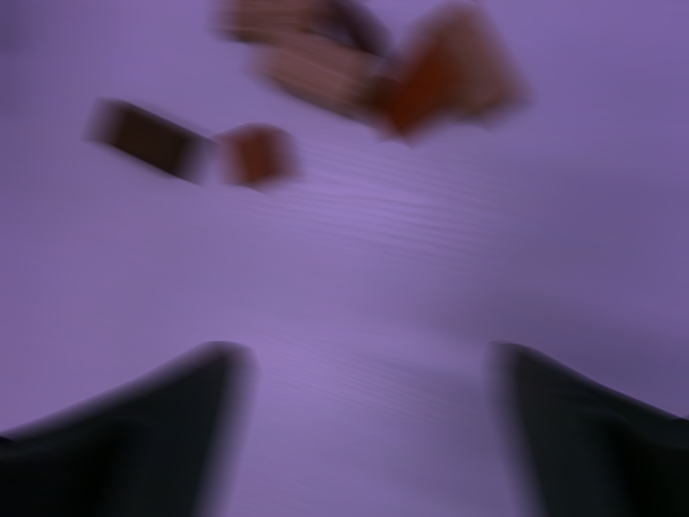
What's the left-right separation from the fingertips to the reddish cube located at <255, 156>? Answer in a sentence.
To line the gripper up with the reddish cube located at <255, 156>, it needs to move 6.7 centimeters to the left.
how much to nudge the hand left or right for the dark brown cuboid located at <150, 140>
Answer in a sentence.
In the left-right direction, the dark brown cuboid located at <150, 140> is displaced from the claw by 13.5 centimeters to the left.
